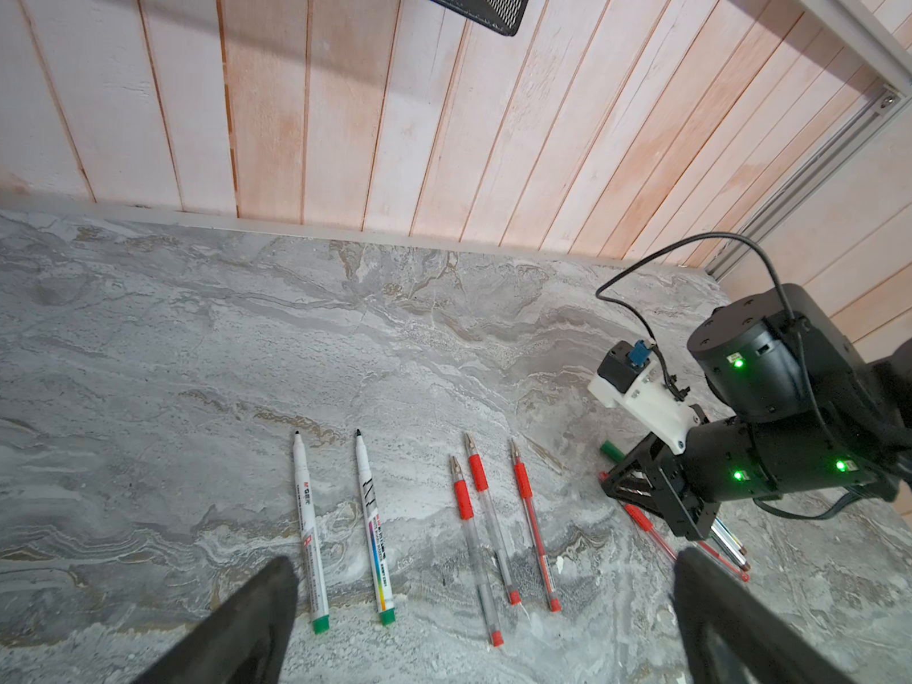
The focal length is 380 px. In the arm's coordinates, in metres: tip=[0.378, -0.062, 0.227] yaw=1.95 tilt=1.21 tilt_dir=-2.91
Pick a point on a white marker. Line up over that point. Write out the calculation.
White marker: at (307, 518)
Spot straight below the gripper: (363, 660)
Error right in the image: about -0.053 m
Error up in the image: about 0.074 m
Image right, in the arm's axes = (cos(yaw), sin(yaw)) = (cos(1.95), sin(1.95)) = (-0.370, 0.929)
Image up, in the arm's axes = (-sin(yaw), cos(yaw)) = (-0.929, -0.370)
Move = error right * image right + error up * image up = -0.053 * (-0.370, 0.929) + 0.074 * (-0.929, -0.370) = (-0.049, -0.077) m
New position = tip + move = (0.378, -0.062) + (-0.049, -0.077) = (0.329, -0.139) m
Length of the move = sqrt((-0.049)^2 + (-0.077)^2) = 0.091 m
Already lined up (within 0.02 m)? 0.091 >= 0.02, so no
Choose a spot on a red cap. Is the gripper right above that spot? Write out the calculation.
Red cap: at (474, 459)
Spot straight below the gripper: (363, 660)
Error right in the image: about 0.072 m
Error up in the image: about 0.137 m
Image right, in the arm's axes = (cos(yaw), sin(yaw)) = (cos(1.95), sin(1.95)) = (-0.370, 0.929)
Image up, in the arm's axes = (-sin(yaw), cos(yaw)) = (-0.929, -0.370)
Move = error right * image right + error up * image up = 0.072 * (-0.370, 0.929) + 0.137 * (-0.929, -0.370) = (-0.154, 0.016) m
New position = tip + move = (0.378, -0.062) + (-0.154, 0.016) = (0.224, -0.046) m
Length of the move = sqrt((-0.154)^2 + 0.016^2) = 0.155 m
Lined up (within 0.02 m)? 0.155 >= 0.02, so no
